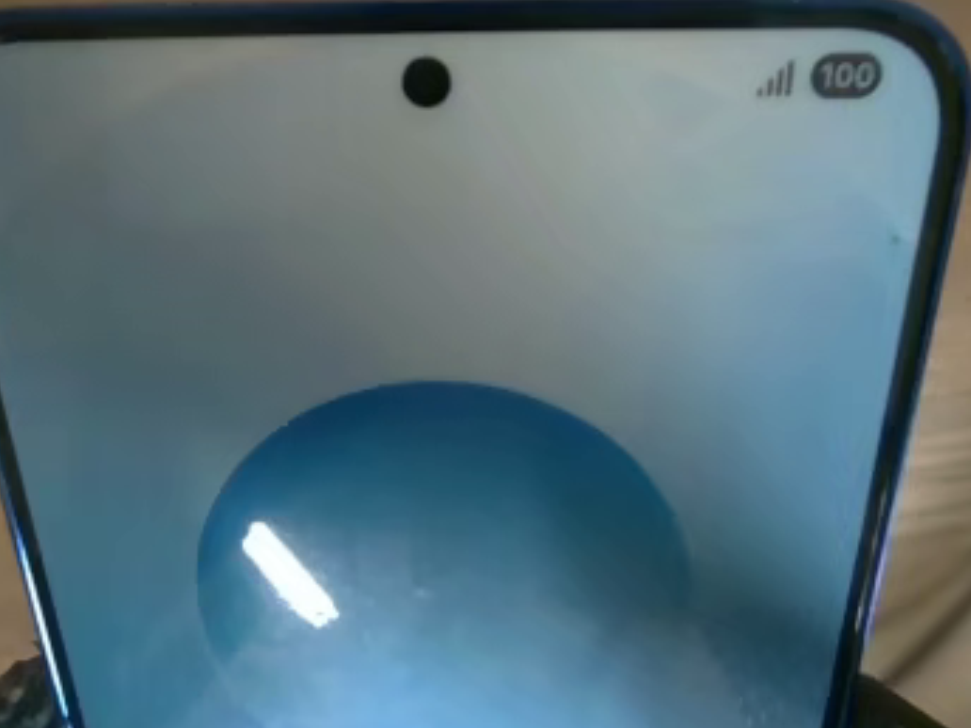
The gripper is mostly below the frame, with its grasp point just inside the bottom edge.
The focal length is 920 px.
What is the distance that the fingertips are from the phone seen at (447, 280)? 2.0 in
